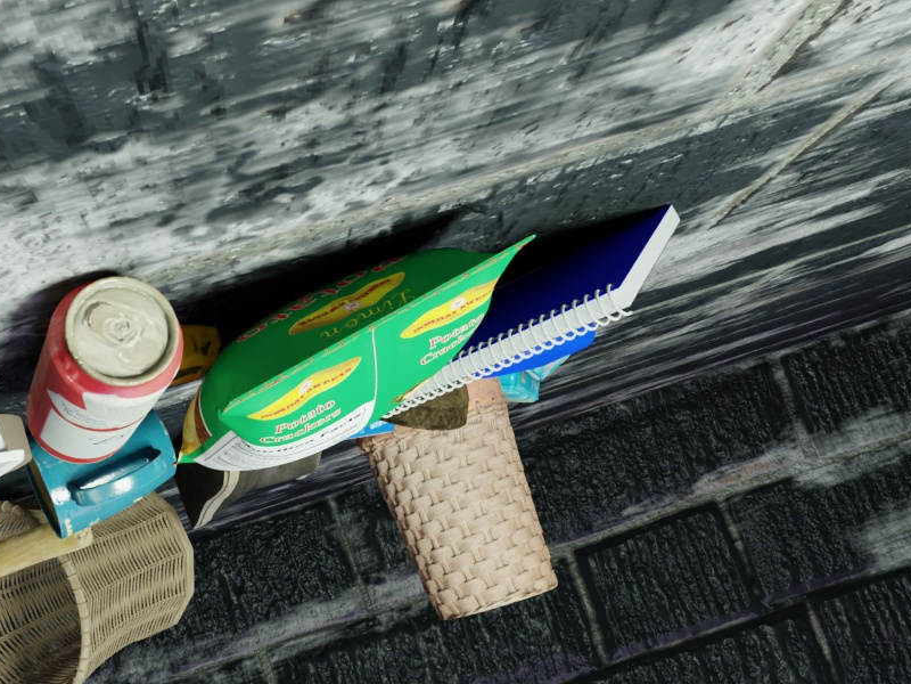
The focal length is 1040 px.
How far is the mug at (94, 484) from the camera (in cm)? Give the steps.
Endpoints: (34, 490), (175, 455)
Physical size ≈ 11.2 cm
Size in pixels = √((175 - 34)² + (490 - 455)²) = 145 px
Distance from the camera = focal length × physical size / size in pixels = 1040 × 11.2 / 145 = 80.3 cm
